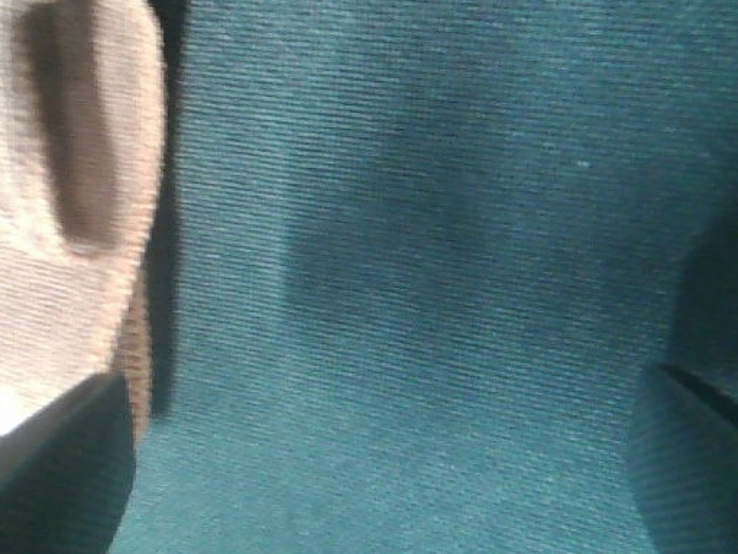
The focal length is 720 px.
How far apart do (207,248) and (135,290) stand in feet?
0.05

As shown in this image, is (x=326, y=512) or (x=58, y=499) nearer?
(x=58, y=499)

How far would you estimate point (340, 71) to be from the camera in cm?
11.1

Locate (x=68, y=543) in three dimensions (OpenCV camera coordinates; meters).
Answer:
(-0.040, 0.035, 0.100)

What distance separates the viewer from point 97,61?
0.12 meters

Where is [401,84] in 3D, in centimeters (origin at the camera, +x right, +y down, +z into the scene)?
(0.5, -2.9, 10.8)

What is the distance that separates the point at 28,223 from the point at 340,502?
74 mm

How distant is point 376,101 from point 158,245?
49 millimetres

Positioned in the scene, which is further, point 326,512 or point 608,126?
point 326,512

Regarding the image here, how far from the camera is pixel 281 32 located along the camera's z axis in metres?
0.11

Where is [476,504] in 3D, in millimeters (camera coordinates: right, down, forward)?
(19, 39, 129)

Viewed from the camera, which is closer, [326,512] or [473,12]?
[473,12]

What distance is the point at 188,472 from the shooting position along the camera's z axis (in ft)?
0.48

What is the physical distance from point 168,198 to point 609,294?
76 millimetres

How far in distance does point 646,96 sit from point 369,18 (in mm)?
41

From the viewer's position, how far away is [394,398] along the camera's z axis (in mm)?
126

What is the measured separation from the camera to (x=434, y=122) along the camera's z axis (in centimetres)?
10.9

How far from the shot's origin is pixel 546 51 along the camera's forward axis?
0.331ft

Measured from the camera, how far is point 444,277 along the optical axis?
116 mm

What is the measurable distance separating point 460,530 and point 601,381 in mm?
39

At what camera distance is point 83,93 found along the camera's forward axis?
0.12 meters
